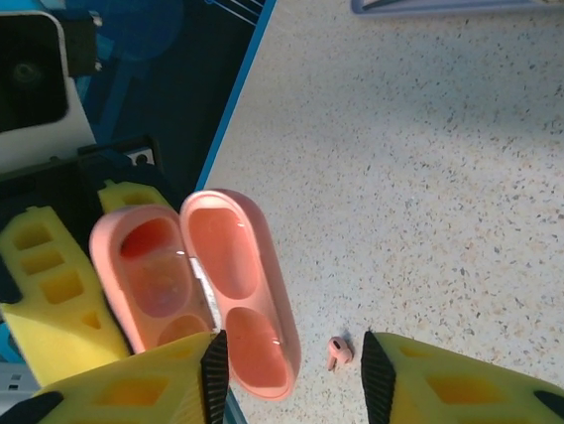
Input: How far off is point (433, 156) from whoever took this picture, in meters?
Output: 0.300
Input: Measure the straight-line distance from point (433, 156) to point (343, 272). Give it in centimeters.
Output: 12.7
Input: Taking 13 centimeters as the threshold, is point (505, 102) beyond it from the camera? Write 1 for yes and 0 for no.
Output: 1
